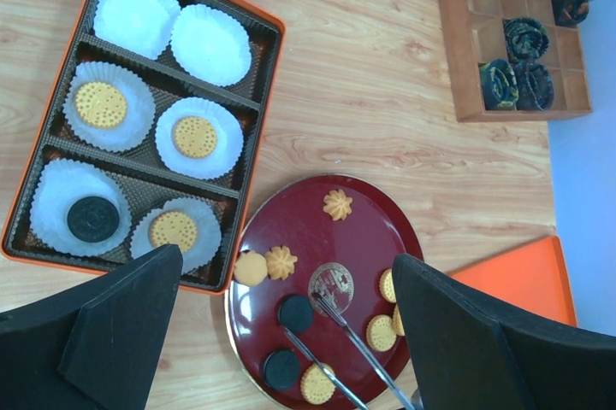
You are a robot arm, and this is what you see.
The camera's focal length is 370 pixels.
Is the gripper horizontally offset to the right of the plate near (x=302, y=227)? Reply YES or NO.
NO
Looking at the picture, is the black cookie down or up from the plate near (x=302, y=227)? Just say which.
down
